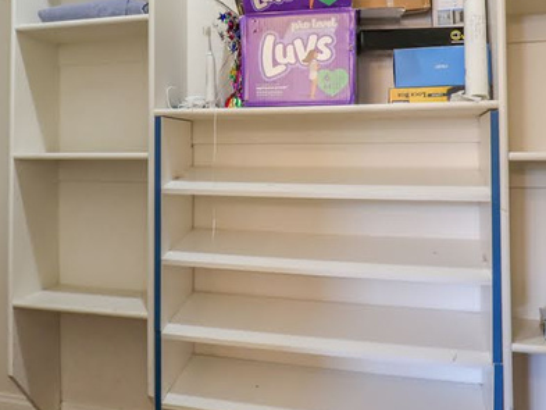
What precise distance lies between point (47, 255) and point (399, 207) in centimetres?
121

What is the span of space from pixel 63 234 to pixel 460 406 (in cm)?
139

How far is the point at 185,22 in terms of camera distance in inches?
78.3

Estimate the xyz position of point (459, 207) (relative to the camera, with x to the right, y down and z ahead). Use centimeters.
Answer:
(53, -1, 191)

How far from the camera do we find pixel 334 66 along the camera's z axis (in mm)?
1683

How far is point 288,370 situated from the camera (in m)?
2.04

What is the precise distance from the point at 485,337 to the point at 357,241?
410 mm

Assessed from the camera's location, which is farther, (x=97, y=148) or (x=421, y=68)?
(x=97, y=148)

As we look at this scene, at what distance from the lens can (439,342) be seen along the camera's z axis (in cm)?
175

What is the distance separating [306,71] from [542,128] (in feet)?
2.31

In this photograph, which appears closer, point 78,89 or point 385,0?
point 385,0

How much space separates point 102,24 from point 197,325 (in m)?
0.95

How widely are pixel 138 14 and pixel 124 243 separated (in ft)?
2.73

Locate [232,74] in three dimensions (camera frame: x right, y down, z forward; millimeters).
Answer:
(-135, -415, 1856)

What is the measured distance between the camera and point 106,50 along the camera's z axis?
6.81 feet

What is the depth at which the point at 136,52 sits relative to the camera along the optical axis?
205 cm

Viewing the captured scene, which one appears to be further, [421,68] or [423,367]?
[423,367]

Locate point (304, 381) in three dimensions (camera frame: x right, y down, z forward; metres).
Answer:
(0.08, 0.52, 1.98)

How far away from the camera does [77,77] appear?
210cm

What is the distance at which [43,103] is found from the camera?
79.0 inches

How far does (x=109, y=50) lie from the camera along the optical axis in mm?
2072
